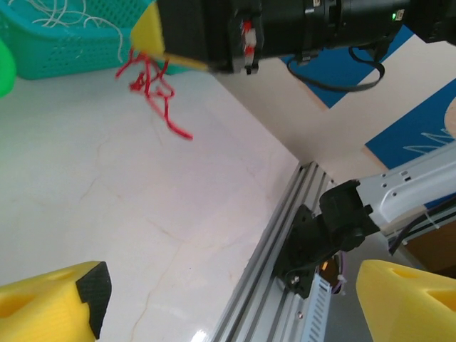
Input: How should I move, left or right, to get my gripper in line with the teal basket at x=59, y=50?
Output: left
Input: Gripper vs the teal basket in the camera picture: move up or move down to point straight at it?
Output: up
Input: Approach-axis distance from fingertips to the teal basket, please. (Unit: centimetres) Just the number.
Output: 30.0
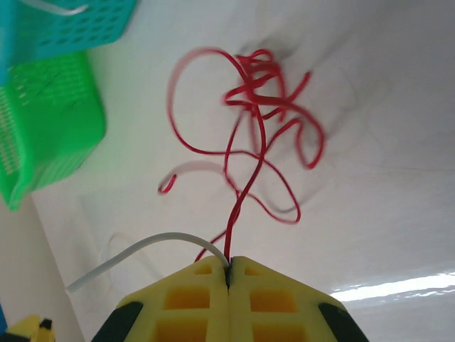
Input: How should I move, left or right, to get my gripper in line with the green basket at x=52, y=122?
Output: left
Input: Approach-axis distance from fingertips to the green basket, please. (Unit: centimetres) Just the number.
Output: 20.2
